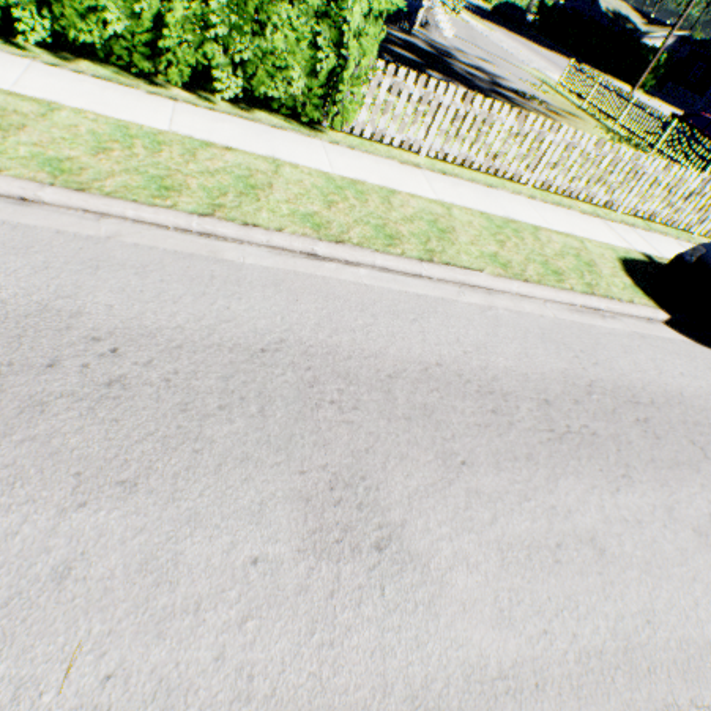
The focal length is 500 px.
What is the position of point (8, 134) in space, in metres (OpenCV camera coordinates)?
(-3.53, -2.25, 4.94)

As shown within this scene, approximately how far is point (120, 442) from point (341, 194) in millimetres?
4621

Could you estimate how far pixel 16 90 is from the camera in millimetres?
5650

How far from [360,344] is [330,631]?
250 cm

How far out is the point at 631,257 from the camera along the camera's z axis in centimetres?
900

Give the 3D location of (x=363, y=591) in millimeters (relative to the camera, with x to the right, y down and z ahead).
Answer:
(41, 1393, 3055)

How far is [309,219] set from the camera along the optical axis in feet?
19.3

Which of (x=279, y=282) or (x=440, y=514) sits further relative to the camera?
(x=279, y=282)

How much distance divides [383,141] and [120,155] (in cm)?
499

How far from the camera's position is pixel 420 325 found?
531cm

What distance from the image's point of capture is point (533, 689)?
3017 millimetres

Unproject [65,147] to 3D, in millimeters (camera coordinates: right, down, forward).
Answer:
(-3061, -2200, 5145)

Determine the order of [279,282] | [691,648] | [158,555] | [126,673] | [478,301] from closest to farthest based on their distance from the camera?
[126,673] → [158,555] → [691,648] → [279,282] → [478,301]

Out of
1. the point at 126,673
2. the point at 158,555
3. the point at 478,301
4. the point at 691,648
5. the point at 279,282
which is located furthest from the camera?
the point at 478,301

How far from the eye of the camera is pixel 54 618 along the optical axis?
2415mm

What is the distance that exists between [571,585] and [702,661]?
0.97 m

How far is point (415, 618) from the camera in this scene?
306 centimetres

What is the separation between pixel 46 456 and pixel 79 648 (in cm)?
109

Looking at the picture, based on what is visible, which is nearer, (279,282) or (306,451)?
(306,451)

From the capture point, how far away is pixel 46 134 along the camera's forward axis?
5.19m

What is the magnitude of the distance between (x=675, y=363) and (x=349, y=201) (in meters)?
4.83

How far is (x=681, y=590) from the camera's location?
13.0 feet

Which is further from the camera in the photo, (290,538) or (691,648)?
(691,648)
